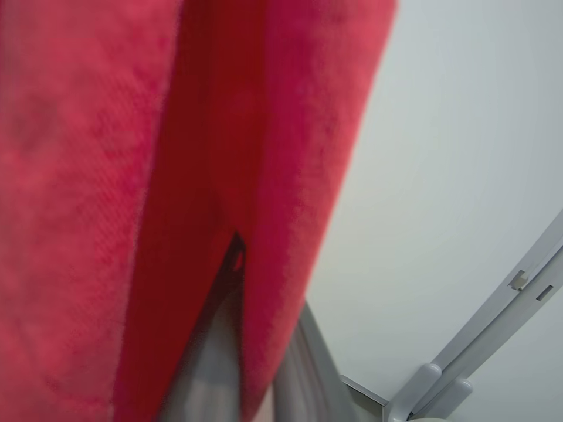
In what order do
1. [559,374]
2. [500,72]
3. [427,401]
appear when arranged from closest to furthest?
[500,72] → [559,374] → [427,401]

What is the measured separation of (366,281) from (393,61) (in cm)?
43.7

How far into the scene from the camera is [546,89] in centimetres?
50.4

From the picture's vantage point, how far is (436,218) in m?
0.596

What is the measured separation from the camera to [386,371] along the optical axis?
2.267 feet

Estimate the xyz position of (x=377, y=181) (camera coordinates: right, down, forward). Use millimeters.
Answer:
(191, -58, 613)

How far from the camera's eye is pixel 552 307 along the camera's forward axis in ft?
1.855

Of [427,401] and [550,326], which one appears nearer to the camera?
[550,326]

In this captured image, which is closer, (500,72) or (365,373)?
(500,72)

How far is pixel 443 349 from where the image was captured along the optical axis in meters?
0.642

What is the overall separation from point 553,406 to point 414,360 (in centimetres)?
28.1

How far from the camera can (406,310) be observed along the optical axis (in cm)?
64.8

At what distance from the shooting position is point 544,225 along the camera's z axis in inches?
21.59

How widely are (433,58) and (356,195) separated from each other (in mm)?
267

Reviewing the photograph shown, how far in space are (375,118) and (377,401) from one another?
677mm

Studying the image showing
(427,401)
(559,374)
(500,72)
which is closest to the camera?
(500,72)

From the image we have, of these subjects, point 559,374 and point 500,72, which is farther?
point 559,374

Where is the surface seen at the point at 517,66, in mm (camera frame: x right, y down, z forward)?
(379, -233, 507)

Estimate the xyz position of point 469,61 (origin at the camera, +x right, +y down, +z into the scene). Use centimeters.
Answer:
(31.1, -24.9, 52.4)

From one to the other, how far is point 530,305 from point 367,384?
0.389m

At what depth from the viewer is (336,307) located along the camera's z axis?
694 millimetres

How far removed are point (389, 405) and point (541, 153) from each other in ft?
2.032

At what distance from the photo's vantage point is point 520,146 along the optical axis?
533 millimetres
